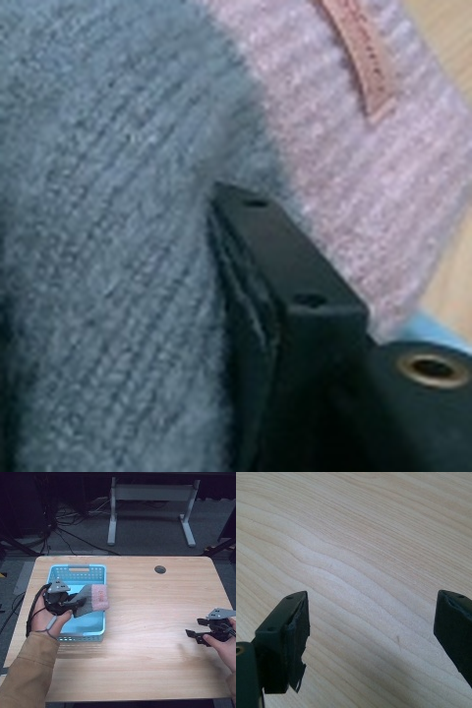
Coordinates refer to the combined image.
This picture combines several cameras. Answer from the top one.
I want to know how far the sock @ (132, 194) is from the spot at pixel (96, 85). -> Roughly 16 mm
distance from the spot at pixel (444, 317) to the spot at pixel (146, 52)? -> Roughly 200 mm
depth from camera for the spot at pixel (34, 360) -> Roughly 89 mm
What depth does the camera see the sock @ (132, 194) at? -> Roughly 98 mm
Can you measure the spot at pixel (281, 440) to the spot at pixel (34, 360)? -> Roughly 29 mm
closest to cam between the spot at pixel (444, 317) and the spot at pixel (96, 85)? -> The spot at pixel (96, 85)
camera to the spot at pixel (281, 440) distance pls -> Roughly 86 mm
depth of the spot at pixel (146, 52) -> Roughly 108 mm
